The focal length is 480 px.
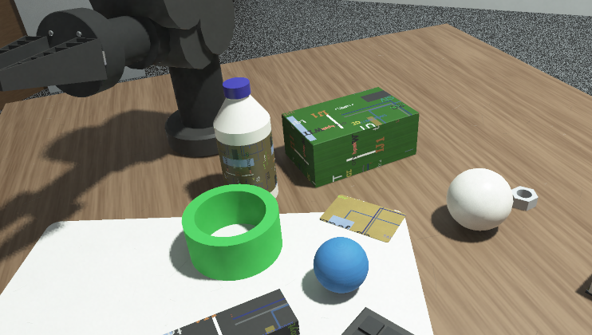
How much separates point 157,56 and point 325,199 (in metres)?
0.261

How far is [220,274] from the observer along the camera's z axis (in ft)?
1.599

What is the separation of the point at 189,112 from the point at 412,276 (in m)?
0.384

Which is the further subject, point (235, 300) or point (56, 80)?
point (235, 300)

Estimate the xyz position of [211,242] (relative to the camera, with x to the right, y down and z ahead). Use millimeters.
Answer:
(-83, 74, 469)

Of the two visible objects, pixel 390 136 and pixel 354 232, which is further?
pixel 390 136

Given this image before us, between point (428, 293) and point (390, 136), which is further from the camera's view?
point (390, 136)

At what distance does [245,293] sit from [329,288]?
0.086 metres

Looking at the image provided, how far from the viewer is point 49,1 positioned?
2492mm

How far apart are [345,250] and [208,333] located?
140 mm

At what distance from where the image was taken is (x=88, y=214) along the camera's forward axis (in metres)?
0.604

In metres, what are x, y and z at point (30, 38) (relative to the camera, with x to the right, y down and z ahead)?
(-0.259, -0.126, 0.467)

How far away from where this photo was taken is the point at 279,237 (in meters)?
0.512

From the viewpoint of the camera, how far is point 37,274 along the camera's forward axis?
1.698 ft

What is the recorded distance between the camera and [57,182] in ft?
2.198

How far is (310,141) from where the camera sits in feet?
1.921

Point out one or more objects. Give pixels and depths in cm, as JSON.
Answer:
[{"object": "ball", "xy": [341, 265], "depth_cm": 43.7}, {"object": "box", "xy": [349, 135], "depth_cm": 59.6}, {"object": "bottle", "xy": [245, 139], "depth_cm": 53.4}]

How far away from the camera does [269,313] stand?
1.330 feet
